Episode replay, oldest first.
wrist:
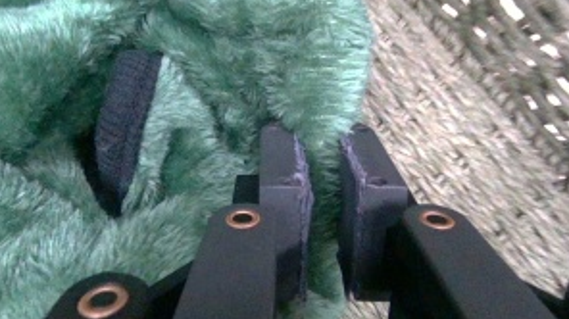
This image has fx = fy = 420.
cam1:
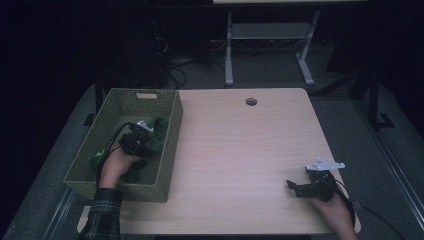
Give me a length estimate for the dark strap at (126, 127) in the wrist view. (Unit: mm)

43 millimeters

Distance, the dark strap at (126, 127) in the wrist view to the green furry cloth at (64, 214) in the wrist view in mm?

26 millimeters

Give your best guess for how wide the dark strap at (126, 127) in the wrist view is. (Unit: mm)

12 millimeters

